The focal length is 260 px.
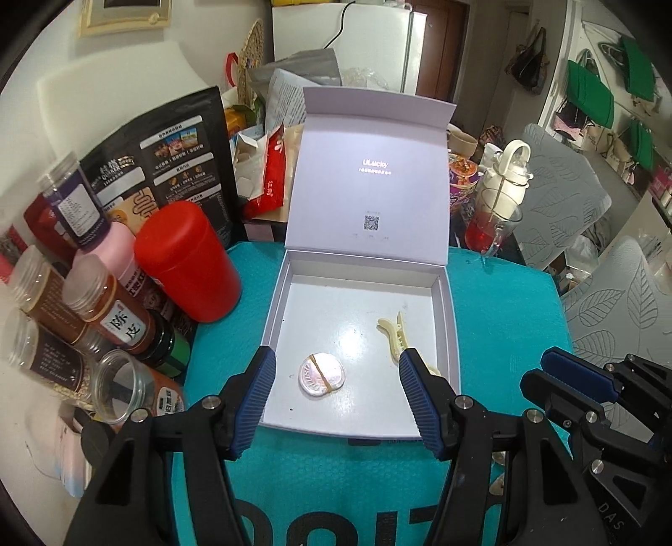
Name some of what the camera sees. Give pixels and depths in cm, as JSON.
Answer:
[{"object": "open lavender box", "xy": [446, 328], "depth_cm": 30.6}]

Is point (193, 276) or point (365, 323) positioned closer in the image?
point (193, 276)

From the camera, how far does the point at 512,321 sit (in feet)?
1.128

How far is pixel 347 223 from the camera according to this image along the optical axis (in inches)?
13.23

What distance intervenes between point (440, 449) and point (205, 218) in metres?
0.305

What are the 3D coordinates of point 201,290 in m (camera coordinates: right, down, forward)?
(-0.164, 0.008, 0.289)

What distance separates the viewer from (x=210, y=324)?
34.0cm

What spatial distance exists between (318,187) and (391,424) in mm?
321

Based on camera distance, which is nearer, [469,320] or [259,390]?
[259,390]

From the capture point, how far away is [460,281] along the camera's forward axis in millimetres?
384

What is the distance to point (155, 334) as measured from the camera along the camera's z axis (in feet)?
0.814

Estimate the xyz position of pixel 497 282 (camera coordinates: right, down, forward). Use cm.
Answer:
(28.2, -0.4, 38.1)

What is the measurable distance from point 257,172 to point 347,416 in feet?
1.174

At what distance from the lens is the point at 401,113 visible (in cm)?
31.7

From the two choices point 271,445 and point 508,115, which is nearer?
point 271,445

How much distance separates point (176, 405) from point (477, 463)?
310 millimetres

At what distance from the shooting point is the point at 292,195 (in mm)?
339

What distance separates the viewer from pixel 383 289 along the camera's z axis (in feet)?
1.231
